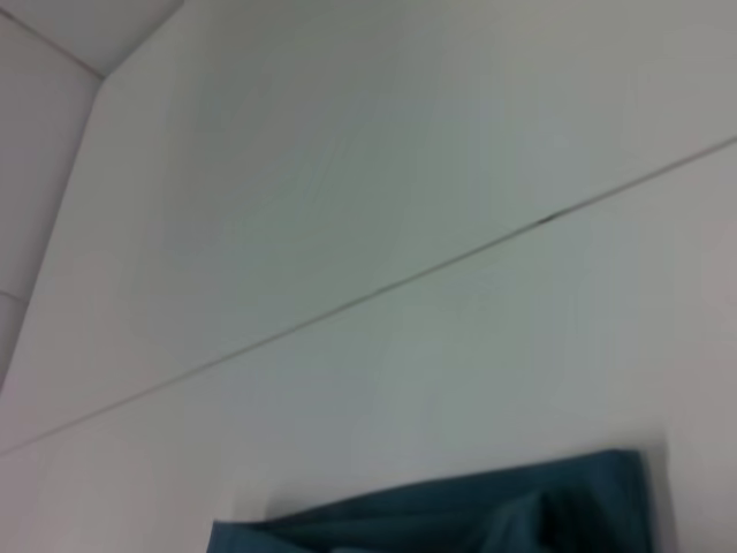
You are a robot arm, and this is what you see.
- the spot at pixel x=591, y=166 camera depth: 0.351 m
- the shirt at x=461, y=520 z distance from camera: 0.297 m
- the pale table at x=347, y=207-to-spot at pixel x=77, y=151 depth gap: 0.557 m
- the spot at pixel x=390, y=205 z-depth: 0.454 m
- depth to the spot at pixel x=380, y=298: 0.419 m
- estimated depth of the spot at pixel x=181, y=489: 0.484 m
